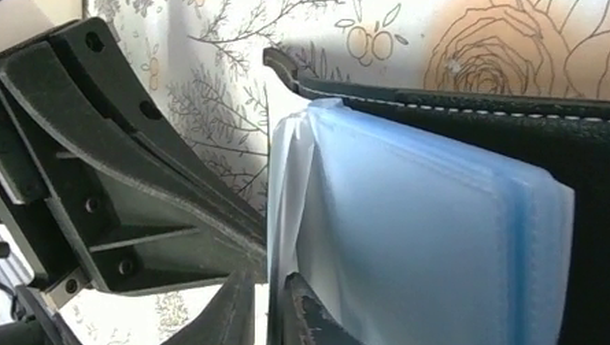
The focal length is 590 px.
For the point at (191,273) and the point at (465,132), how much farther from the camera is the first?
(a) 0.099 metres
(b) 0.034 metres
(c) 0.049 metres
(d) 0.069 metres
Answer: a
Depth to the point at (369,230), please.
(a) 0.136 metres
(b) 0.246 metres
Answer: a
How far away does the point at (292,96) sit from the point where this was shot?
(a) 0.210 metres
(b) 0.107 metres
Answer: a
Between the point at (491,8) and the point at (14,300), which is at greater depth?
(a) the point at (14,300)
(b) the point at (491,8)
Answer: a
